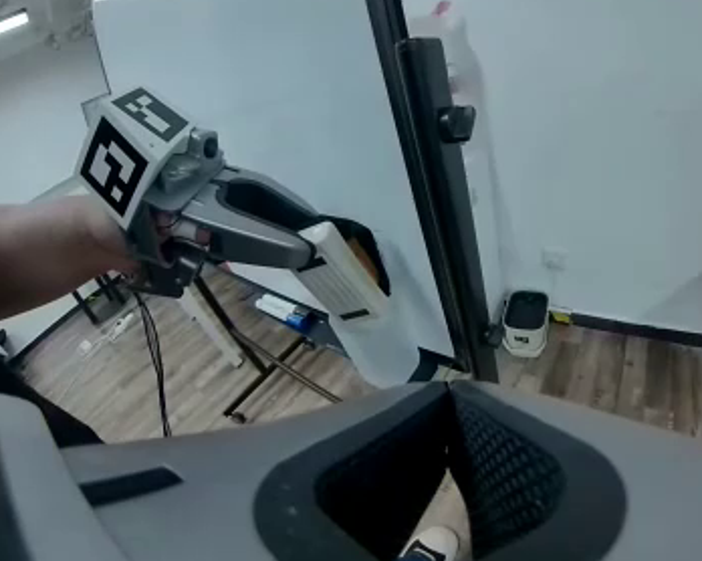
Which is farther from the spot the photo was taken from, the surface at (501, 176) or the pale box seen at (337, 271)? Tell me briefly.
The surface at (501, 176) is farther.
Tell me which of the surface at (384, 144) and the surface at (650, 75) sits nearer to the lens. Tell me briefly.
It's the surface at (384, 144).
Please report the distance between the lens and the surface at (519, 323). Report lengths in millimetres. No need to be exact. Tell me briefly.
That's 1097 millimeters.
I'd like the distance from the camera to the surface at (670, 97). Report lengths in millimetres. No need to be exact. Tell me briefly.
Roughly 433 millimeters from the viewpoint.
Depth estimate for the surface at (376, 216), please. Report lengths in millimetres. No need to be exact. Tell me briefly.
The surface at (376, 216) sits about 283 millimeters away.
Quick one: depth of the surface at (239, 23) (millimetres)? No need to be exact. Tell me briefly.
Roughly 252 millimeters from the viewpoint.
Estimate the distance that separates the surface at (519, 323) and the pale box seen at (337, 271). Report lengths in millimetres. No need to be exact. Tell me briefly.
Roughly 1090 millimeters.
